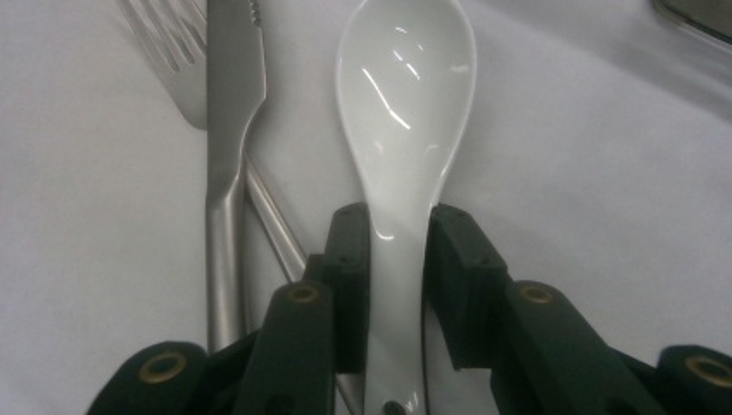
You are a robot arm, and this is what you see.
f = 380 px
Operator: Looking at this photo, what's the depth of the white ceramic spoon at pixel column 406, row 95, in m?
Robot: 0.097 m
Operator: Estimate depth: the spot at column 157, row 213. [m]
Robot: 0.119 m
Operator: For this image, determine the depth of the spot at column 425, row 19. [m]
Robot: 0.098 m
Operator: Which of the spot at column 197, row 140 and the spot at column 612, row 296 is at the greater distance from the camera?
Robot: The spot at column 197, row 140
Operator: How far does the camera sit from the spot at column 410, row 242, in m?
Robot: 0.087 m
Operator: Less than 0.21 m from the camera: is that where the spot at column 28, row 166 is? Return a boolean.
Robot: True
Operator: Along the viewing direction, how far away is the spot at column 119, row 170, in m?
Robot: 0.124 m
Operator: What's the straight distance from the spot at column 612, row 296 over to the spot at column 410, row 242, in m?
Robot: 0.063 m
